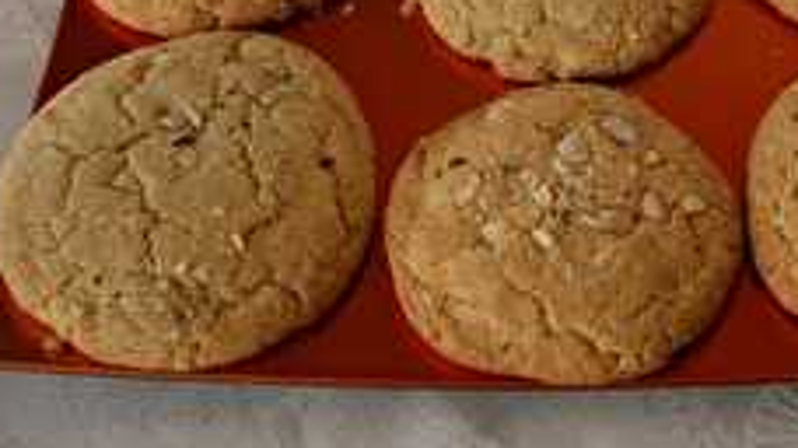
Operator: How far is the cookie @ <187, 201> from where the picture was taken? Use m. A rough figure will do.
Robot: 0.66
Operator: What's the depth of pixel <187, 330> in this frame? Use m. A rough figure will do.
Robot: 0.64
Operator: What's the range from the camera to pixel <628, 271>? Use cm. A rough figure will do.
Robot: 64
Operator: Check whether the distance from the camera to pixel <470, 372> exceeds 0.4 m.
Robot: Yes.
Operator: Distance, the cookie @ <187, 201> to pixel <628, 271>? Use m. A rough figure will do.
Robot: 0.12
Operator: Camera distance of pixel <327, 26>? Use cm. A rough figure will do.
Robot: 72
